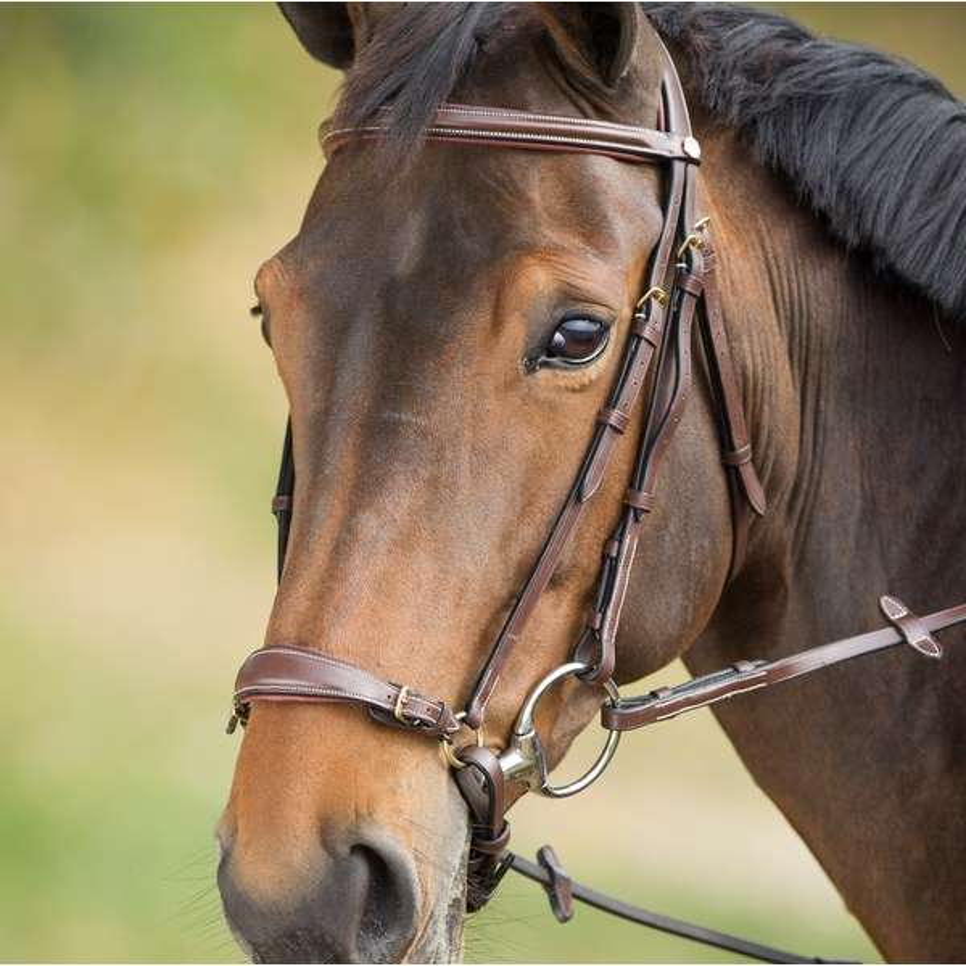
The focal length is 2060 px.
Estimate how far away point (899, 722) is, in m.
1.54
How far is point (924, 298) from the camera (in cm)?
153.6
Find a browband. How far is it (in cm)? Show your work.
Position in the image: (533, 136)
Edges: (324, 126), (697, 145)
Span in pixels = sqrt((697 - 324)^2 + (145 - 126)^2) = 373 px
True span: about 25.0 cm
Depth = focal length * true span / span in pixels = 2060 * 25.0 / 373 = 138.1 cm
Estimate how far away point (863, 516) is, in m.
1.55
